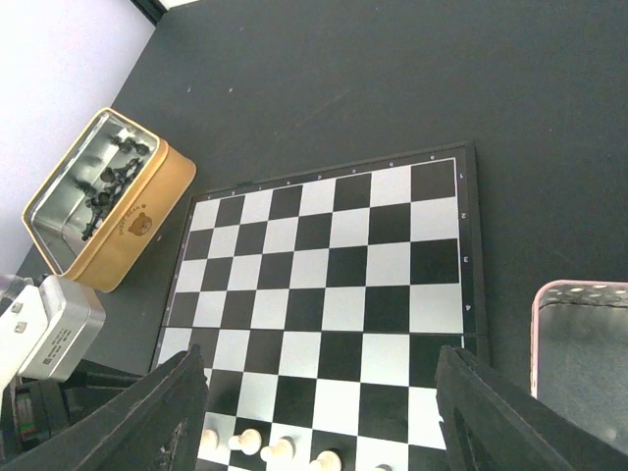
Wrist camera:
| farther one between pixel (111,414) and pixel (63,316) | pixel (63,316) |
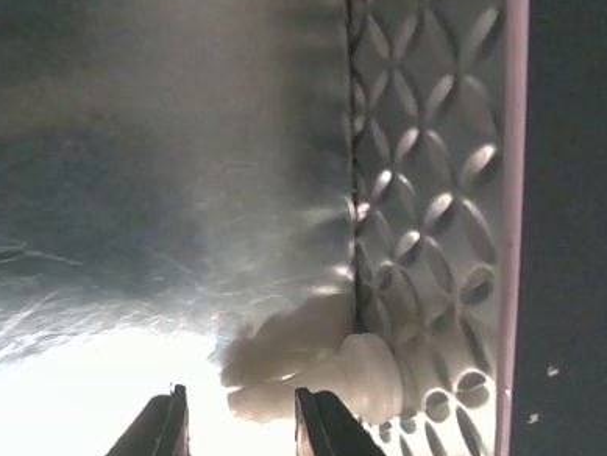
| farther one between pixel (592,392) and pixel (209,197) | pixel (592,392) |
